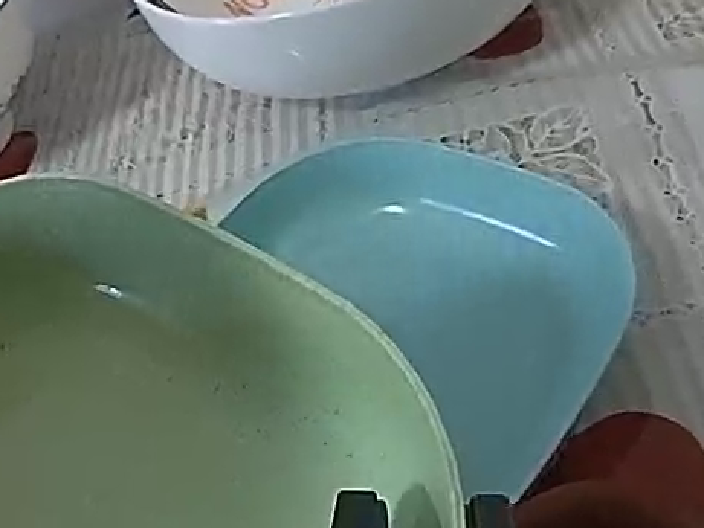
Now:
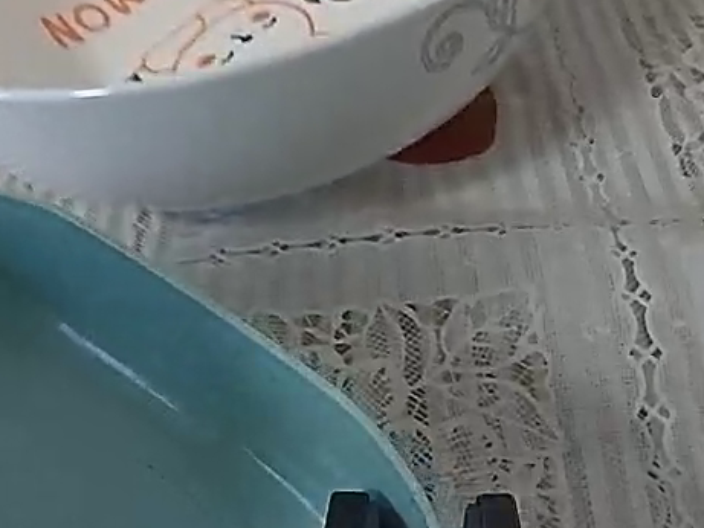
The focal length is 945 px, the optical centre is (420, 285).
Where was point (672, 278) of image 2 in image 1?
[663, 89]
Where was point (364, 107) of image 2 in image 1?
[465, 7]
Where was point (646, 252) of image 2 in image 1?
[646, 78]
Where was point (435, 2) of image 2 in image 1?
out of view
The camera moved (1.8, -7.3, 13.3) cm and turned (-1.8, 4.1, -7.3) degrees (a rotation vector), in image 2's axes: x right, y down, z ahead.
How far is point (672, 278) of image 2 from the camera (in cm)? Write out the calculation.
In image 1: (663, 89)
Lens distortion: too large to triangulate
Depth by eye ≈ 21.8 cm
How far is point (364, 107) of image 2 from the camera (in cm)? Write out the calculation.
In image 1: (465, 7)
Lens distortion: too large to triangulate
Depth by eye ≈ 19.9 cm
